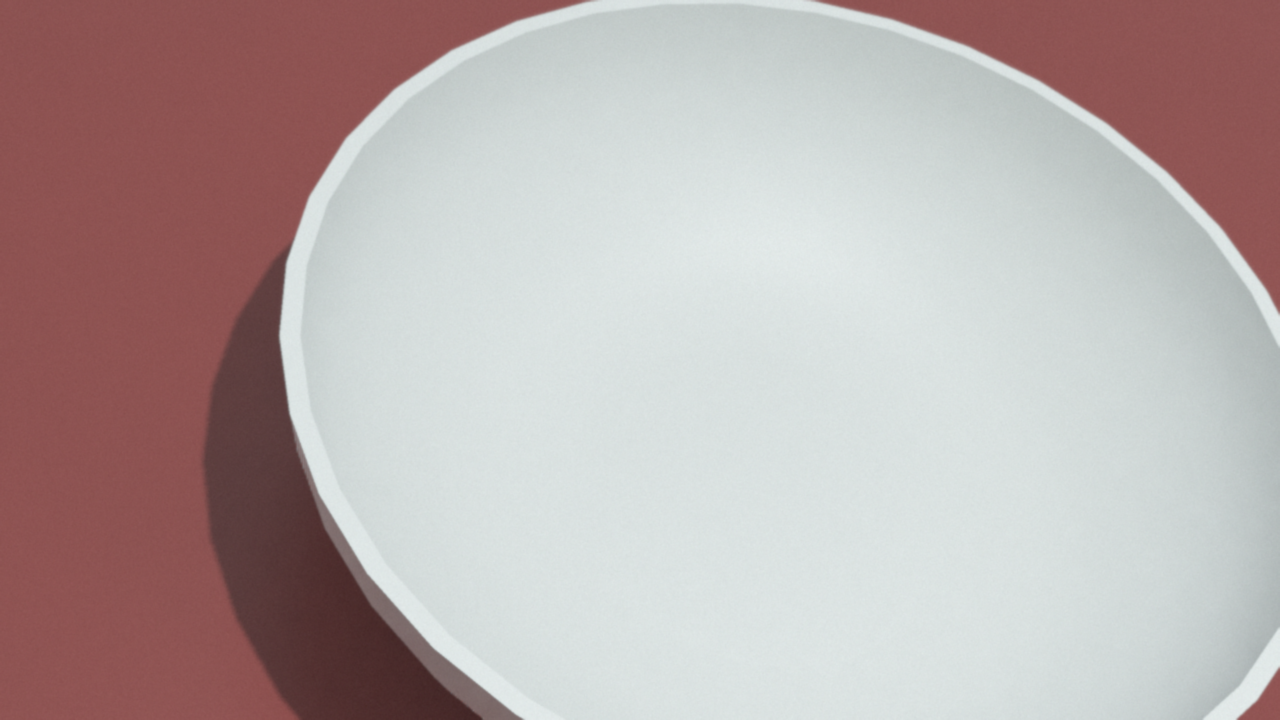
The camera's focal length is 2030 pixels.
Question: Find the real distance, not the image one, between the spot at x=916, y=311 and the bowl seen at x=784, y=383. Round it.
Answer: 3cm

Question: what is distance of the spot at x=711, y=523 to the camera
Round it.
Answer: 34cm

Question: Checking: how far is the spot at x=711, y=523 from the spot at x=732, y=249? Round it.
Answer: 6cm

Question: What's the distance to the bowl seen at x=784, y=383 from the camera position? Round it.
Answer: 37cm

Question: Which sits in front relative to the camera, the spot at x=919, y=101 or the spot at x=1276, y=523?
Answer: the spot at x=1276, y=523

Question: Would the spot at x=916, y=311 be more than 60cm from the camera in this shot?
Answer: no

Question: Tell me the distance from the viewpoint to the spot at x=1023, y=620. Round it.
Answer: 34cm

